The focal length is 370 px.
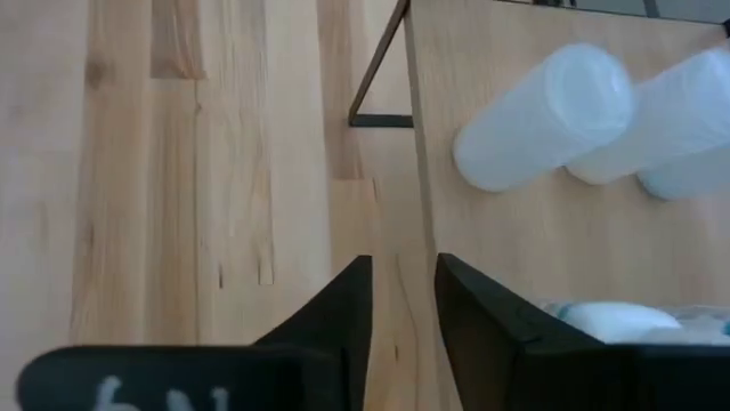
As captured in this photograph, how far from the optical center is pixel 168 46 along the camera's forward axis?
28.8 centimetres

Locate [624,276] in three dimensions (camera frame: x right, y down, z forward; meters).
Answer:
(0.118, 0.031, 0.168)

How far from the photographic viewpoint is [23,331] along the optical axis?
9.10 inches

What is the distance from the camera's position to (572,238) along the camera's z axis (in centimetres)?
16.6

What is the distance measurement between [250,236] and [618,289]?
0.230 metres

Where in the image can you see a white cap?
(605, 320)

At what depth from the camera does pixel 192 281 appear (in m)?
0.259

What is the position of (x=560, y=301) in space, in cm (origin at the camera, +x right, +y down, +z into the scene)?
(8.1, 3.9, 15.5)

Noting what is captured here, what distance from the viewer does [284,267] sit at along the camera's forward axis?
27.6 cm

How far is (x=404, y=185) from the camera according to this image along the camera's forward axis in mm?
311

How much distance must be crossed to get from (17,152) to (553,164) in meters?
0.330

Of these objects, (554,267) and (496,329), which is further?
(554,267)

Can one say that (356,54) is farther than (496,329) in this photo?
Yes

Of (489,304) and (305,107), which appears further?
(305,107)

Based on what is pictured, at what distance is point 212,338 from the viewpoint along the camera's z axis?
0.837ft

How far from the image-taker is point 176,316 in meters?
0.253

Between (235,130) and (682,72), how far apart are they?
267mm

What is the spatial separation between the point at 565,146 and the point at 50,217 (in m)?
0.308
